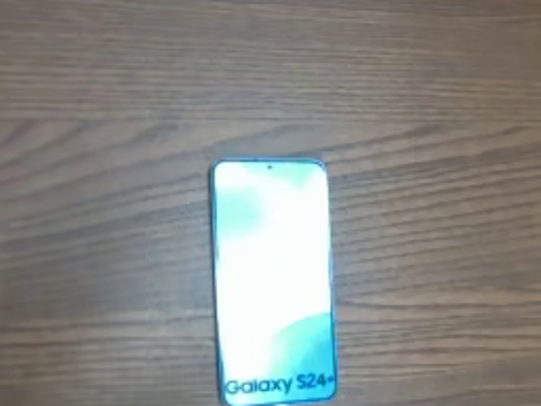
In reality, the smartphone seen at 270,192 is 3.0 in wide.
